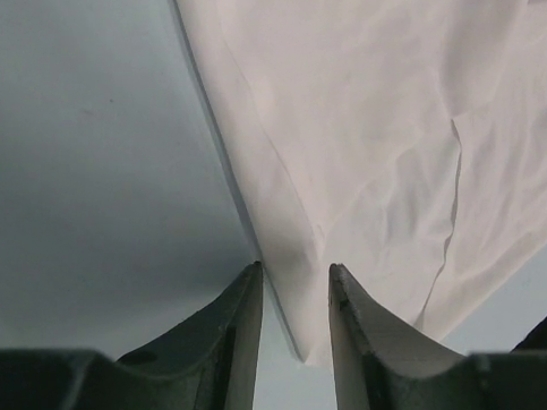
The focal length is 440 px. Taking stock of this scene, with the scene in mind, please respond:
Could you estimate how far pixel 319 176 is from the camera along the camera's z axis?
0.513 feet

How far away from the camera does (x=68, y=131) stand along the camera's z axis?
0.377 ft

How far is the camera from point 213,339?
8.4cm

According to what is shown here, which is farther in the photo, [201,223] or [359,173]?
[359,173]

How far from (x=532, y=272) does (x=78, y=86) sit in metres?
0.25

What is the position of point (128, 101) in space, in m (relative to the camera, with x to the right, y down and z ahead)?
(-0.038, -0.028, 0.120)

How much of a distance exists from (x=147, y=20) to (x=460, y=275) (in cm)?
17.8

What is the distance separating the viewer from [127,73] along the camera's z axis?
11.9 cm

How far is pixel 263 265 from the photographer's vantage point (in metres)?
0.15

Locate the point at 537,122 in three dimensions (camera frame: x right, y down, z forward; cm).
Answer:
(13.2, -4.1, 21.3)

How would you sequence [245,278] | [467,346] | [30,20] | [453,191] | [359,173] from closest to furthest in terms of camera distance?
[30,20] < [245,278] < [359,173] < [453,191] < [467,346]

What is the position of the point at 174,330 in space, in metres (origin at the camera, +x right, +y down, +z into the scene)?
(-0.020, 0.025, 0.090)

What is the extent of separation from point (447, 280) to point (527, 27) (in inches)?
4.75

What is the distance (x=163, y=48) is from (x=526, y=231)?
211 millimetres

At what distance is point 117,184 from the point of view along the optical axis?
0.12m

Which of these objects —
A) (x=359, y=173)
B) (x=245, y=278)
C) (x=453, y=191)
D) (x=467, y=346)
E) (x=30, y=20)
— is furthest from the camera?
(x=467, y=346)

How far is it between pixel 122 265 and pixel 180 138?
40 millimetres

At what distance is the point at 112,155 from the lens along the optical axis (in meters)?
0.12

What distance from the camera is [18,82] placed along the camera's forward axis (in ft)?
0.35

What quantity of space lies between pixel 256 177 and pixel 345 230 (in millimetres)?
45

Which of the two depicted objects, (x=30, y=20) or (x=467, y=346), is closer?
(x=30, y=20)

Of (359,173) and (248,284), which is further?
(359,173)

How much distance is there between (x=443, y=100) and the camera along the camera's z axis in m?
0.18
